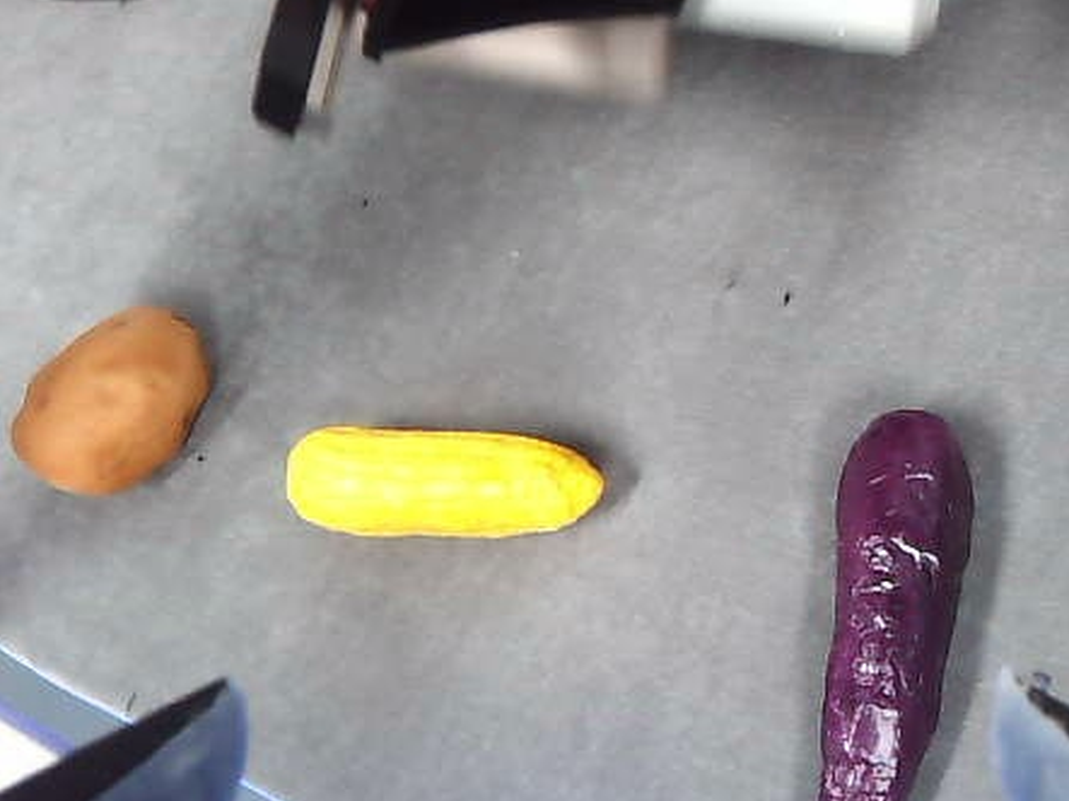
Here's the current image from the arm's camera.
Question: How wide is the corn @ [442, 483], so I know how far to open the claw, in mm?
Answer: 40 millimeters

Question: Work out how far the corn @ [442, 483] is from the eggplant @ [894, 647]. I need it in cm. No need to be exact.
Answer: 17 centimeters

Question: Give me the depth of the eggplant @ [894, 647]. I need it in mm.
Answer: 329 millimeters

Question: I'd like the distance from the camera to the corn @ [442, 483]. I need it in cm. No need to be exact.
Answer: 40 centimeters

